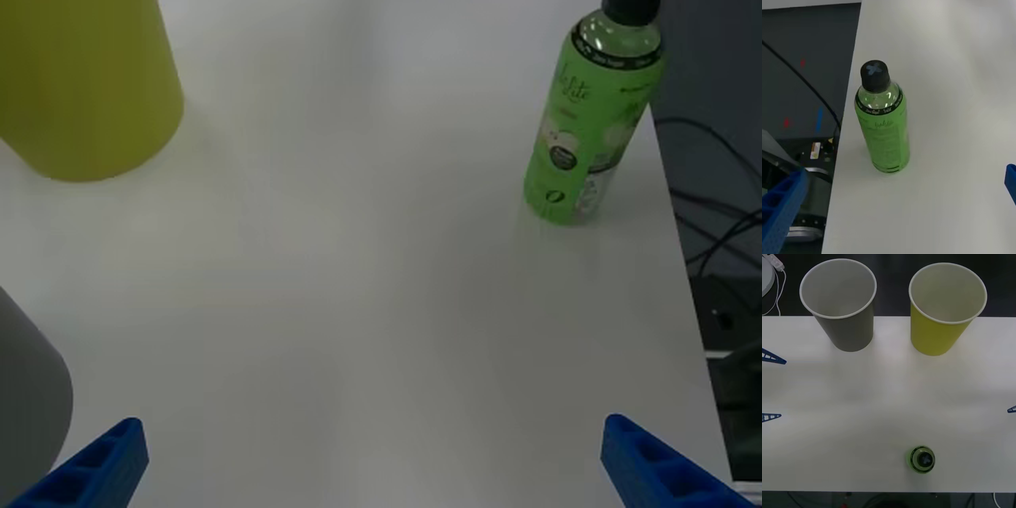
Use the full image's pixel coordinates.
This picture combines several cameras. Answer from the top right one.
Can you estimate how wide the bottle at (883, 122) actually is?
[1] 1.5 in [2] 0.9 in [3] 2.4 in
3
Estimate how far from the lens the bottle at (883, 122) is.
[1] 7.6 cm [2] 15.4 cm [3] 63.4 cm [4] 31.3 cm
4
